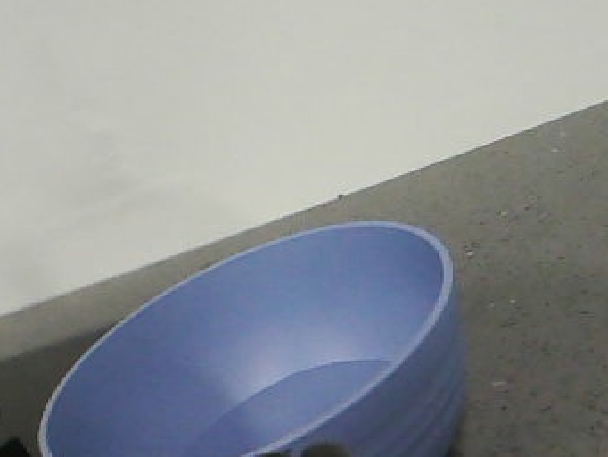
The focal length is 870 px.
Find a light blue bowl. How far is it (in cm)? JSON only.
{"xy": [323, 336], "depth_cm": 36.5}
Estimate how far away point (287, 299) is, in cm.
36.5
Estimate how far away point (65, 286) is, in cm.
65.2
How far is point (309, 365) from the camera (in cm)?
36.7
